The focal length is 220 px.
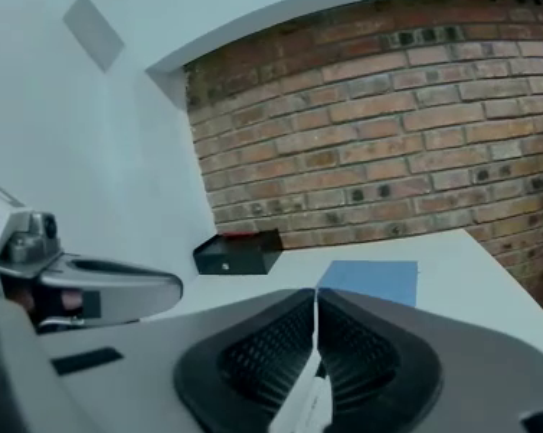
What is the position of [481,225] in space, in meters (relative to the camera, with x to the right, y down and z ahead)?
(0.594, 0.047, 0.448)

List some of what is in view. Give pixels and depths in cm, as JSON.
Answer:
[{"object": "blue sheet", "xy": [369, 279], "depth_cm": 44.1}, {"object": "black box", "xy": [239, 249], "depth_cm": 63.5}]

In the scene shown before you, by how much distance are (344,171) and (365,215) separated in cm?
13.9

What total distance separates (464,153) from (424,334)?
617mm

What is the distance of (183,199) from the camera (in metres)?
0.708

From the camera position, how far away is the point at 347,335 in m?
0.080

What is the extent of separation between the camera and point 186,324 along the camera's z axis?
76 mm

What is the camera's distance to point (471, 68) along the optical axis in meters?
0.337

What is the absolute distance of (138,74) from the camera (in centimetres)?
55.3

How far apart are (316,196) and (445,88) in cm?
48.0

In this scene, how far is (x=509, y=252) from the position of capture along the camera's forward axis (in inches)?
16.90

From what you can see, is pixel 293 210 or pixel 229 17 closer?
pixel 229 17

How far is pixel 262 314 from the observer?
8.4cm

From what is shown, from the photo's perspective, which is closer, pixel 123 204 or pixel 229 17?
pixel 229 17

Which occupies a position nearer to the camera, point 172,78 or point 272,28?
point 272,28

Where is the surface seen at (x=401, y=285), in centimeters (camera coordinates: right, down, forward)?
(25.4, 14.8, 38.5)

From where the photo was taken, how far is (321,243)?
66.5 cm

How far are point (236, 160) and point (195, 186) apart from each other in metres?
0.178
